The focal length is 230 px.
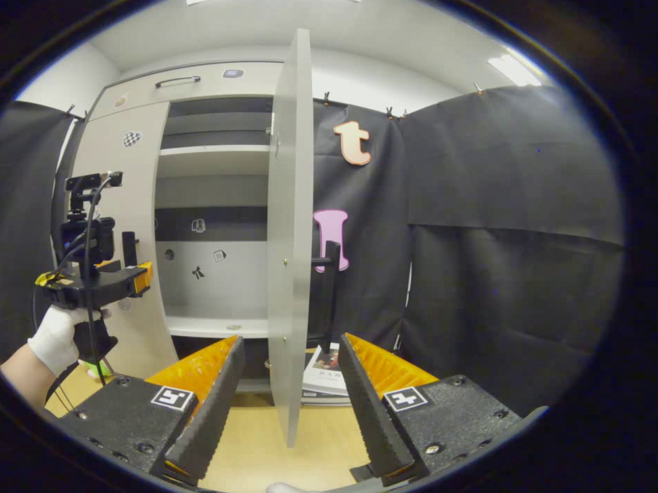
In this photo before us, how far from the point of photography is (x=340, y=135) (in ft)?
3.32

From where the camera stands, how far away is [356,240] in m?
1.08

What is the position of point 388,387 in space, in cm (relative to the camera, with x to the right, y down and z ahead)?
(3.1, 7.3, 8.3)

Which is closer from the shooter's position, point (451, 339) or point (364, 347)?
point (364, 347)

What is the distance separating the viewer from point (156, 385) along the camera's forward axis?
5.4 centimetres

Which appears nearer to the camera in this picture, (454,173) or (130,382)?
(130,382)

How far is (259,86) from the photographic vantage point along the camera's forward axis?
0.36 meters

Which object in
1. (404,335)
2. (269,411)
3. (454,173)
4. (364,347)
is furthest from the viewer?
(404,335)

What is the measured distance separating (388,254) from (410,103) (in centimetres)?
115.6

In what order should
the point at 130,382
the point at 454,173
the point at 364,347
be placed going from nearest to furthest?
the point at 130,382
the point at 364,347
the point at 454,173

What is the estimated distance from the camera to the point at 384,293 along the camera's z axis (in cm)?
117.0

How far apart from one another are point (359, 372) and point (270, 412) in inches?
31.13

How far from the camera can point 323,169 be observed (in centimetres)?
99.5

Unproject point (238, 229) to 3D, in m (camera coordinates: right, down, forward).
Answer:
(-0.290, -0.064, 0.686)

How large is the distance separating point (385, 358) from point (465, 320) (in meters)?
0.99

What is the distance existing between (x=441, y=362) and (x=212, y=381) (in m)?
1.23

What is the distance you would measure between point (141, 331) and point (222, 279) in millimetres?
359

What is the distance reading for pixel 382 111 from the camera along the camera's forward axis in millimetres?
1096

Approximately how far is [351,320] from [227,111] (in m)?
1.16

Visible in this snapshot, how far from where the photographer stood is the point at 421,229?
1.09 meters

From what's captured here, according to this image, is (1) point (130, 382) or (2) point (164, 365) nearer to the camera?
(1) point (130, 382)

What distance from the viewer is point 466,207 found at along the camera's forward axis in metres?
0.83

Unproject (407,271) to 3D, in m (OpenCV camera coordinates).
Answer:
(0.442, 0.153, 1.191)
